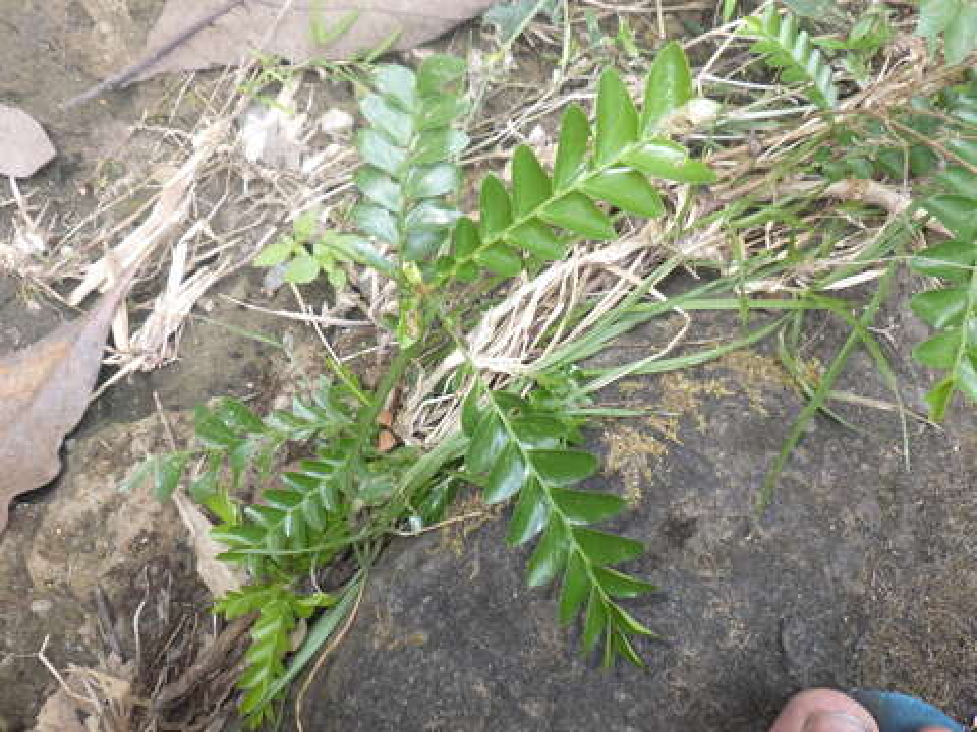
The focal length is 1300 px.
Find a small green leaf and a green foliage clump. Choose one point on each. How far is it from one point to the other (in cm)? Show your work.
Small green leaf: at (613, 118), depth ≈ 36.7 cm
Green foliage clump: at (556, 513), depth ≈ 39.5 cm
Difference in the image plane ≈ 11.5 cm
Depth difference = 39.5 - 36.7 = 2.8 cm
Total distance = √(difference in the image plane² + depth difference²) = √(11.5² + 2.8²) = 11.8 cm
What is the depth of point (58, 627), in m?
0.506
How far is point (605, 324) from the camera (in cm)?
48.5
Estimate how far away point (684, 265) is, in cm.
49.9
